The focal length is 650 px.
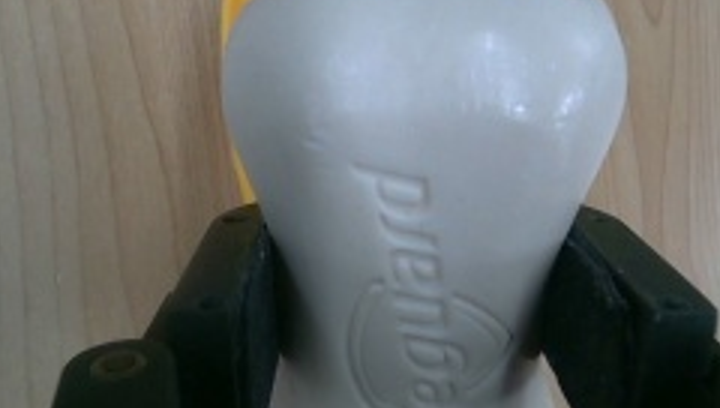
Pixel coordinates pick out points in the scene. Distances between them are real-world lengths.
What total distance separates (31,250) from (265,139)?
12.5 centimetres

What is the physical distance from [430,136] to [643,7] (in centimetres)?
17.3

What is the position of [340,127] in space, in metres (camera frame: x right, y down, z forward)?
(-0.002, -0.009, 0.074)

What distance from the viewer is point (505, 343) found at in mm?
82

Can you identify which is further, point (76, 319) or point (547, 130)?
point (76, 319)

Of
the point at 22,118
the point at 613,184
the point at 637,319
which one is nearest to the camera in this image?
the point at 637,319

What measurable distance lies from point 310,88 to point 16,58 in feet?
0.445

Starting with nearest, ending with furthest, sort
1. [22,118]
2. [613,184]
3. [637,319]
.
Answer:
[637,319]
[22,118]
[613,184]

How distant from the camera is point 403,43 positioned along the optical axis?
7.5 cm

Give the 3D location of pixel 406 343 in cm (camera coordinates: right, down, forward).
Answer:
(0.6, 1.7, 8.0)

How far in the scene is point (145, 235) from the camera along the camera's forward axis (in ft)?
0.597

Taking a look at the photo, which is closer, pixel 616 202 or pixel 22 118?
pixel 22 118

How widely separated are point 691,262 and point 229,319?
0.192m

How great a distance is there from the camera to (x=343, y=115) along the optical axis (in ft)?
0.243

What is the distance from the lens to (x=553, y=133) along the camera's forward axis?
76mm

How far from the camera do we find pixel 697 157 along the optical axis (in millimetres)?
216

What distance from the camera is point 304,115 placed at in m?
0.076

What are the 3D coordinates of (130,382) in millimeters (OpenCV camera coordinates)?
(-23, 18, 65)

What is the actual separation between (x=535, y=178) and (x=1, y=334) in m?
0.157

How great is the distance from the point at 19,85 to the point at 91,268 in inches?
2.09

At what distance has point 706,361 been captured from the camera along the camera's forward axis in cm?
7.0

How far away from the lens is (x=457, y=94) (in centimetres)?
7.4
